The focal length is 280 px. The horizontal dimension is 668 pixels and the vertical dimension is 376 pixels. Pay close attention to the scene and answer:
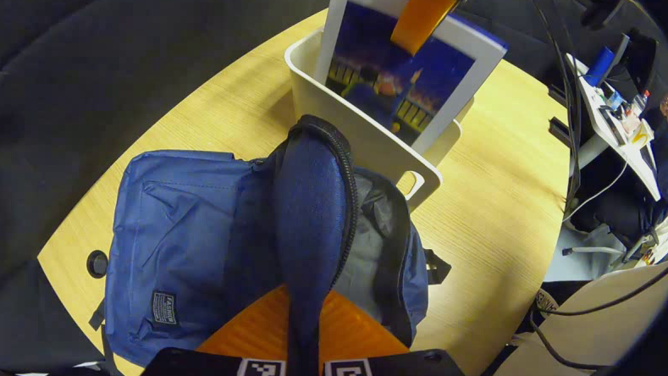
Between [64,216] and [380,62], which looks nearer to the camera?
[380,62]

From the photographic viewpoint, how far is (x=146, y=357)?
195 millimetres

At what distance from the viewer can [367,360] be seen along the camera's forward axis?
0.07m

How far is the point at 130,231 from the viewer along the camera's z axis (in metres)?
0.26

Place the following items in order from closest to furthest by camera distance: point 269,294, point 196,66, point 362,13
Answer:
1. point 269,294
2. point 362,13
3. point 196,66

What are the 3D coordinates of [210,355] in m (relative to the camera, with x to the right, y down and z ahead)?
(-0.037, 0.063, 0.066)

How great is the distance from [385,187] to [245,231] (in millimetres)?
199

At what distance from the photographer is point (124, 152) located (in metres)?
0.41

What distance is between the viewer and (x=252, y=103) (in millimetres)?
490

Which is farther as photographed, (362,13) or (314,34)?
(314,34)

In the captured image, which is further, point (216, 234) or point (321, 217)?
point (216, 234)

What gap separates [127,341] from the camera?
0.20 m

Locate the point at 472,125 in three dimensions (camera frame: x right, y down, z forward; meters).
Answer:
(0.303, -0.145, 0.519)

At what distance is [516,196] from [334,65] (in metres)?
0.45

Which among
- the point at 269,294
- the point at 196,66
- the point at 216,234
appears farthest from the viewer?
the point at 196,66

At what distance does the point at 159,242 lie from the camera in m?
0.28

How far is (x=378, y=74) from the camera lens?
0.27 meters

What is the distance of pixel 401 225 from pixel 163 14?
0.48 metres

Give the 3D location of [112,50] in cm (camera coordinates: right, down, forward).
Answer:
(-28.1, -20.4, 21.8)

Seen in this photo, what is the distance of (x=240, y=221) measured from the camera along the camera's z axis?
315mm

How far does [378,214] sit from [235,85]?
40.6 centimetres

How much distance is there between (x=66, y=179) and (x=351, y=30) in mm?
502

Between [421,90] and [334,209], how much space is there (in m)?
0.21
